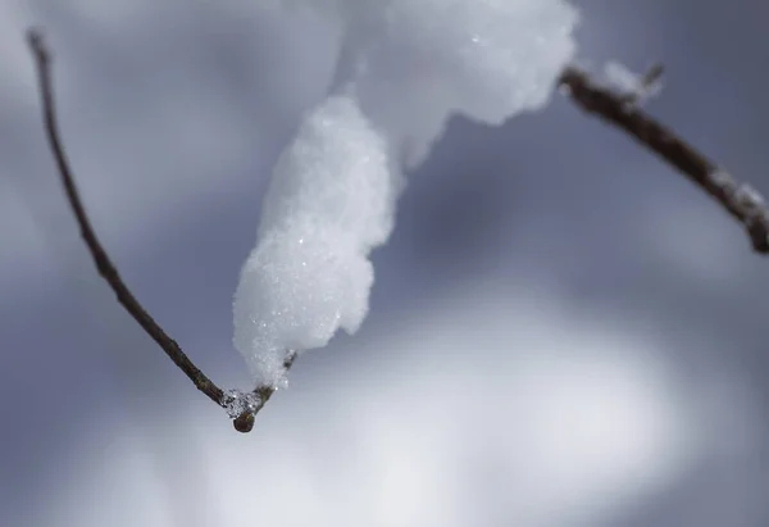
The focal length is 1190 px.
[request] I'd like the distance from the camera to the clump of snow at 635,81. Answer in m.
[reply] 0.175
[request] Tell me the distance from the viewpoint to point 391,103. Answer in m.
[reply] 0.179
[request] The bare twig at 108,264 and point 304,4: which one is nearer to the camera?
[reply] bare twig at 108,264
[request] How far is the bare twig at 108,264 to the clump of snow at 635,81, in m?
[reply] 0.082
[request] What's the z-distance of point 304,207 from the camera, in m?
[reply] 0.168
